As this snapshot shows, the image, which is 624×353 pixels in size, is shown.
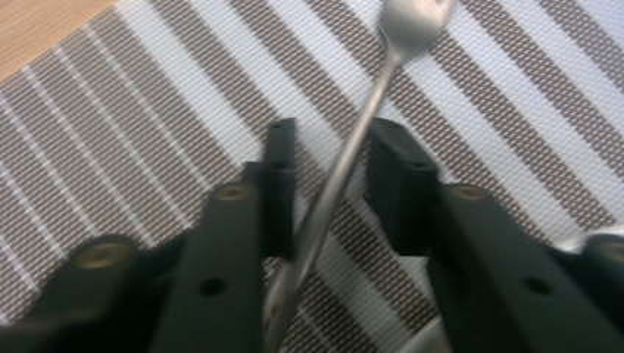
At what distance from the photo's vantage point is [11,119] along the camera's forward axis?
0.108 m

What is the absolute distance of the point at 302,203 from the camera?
0.325 ft

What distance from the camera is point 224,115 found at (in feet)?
0.358

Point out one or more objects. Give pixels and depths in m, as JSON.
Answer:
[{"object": "fork", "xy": [346, 161], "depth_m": 0.098}]

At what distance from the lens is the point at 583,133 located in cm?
11.1

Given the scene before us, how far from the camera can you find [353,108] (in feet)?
0.363

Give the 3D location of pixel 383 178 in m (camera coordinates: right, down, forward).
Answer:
(0.019, 0.001, 0.086)

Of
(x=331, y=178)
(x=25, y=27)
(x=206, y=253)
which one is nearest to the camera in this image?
(x=206, y=253)

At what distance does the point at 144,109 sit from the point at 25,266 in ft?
0.206

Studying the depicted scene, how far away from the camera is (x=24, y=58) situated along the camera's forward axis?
0.132 meters

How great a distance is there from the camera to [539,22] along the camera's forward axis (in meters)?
0.116

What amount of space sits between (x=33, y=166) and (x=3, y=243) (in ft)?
0.085

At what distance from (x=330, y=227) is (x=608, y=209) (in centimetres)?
9.4

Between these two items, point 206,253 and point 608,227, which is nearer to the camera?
point 206,253

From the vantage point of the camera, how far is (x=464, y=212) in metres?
0.066

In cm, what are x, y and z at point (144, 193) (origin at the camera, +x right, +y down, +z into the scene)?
(-5.5, 0.5, 10.5)

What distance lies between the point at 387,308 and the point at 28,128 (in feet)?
0.442

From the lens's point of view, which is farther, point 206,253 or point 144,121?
point 144,121
